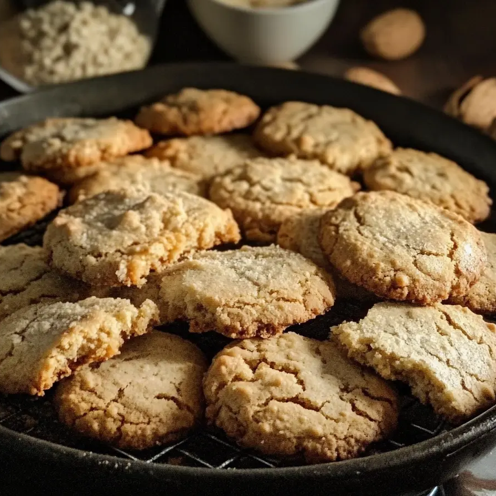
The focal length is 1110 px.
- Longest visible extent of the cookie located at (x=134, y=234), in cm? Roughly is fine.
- 7 cm
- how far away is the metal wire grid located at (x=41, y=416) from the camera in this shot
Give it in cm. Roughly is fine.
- 39 cm
